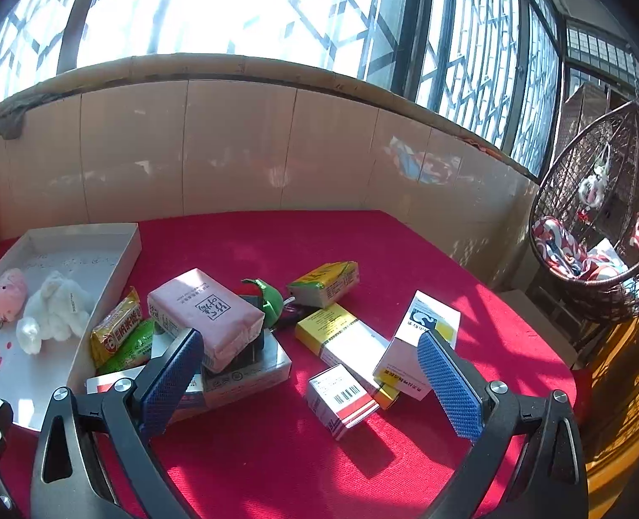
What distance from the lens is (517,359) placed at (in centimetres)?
25.2

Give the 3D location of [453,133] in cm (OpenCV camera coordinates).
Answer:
(43.3, -40.3, 68.0)

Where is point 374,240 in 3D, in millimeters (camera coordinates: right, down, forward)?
(102, -35, 470)

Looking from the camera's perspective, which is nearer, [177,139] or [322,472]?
[322,472]

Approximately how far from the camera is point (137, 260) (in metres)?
0.30

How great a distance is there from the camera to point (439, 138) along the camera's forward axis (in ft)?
2.03

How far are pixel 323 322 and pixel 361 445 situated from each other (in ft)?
0.40

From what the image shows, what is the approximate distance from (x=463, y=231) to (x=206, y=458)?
107.9cm

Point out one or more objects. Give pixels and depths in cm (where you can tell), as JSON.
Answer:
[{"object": "pink packet", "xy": [204, 315], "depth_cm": 15.1}, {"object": "small barcoded box", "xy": [341, 401], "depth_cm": 16.7}, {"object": "hanging wicker chair", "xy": [590, 223]}, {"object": "green toy", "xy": [267, 300], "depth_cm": 22.5}]

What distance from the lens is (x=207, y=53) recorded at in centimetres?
31.9

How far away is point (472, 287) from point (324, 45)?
71.4 centimetres

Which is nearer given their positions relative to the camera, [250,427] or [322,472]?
[322,472]

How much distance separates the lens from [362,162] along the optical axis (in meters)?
0.55

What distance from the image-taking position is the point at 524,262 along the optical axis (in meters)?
1.37

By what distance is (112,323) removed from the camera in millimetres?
170

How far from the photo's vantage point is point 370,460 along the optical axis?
152mm

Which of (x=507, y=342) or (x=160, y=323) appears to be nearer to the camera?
(x=160, y=323)

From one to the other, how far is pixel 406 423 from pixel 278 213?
42.4 centimetres
